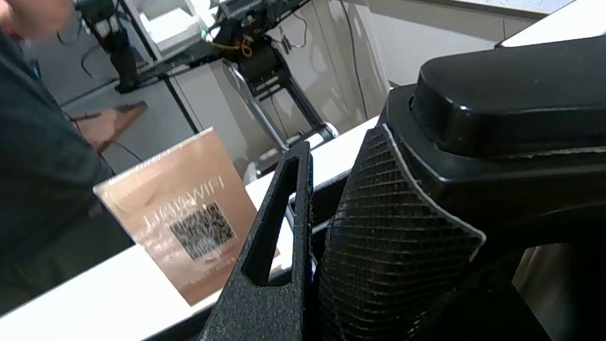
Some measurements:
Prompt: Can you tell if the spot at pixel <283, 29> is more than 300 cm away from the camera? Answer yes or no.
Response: no

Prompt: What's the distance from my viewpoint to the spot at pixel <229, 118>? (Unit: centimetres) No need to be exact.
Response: 177

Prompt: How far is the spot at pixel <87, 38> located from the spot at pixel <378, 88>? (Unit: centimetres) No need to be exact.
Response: 98

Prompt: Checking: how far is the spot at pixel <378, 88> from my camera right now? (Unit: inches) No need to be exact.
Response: 61

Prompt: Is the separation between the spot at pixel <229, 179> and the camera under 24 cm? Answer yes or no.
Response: no

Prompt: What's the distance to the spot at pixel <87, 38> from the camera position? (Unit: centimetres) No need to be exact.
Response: 131

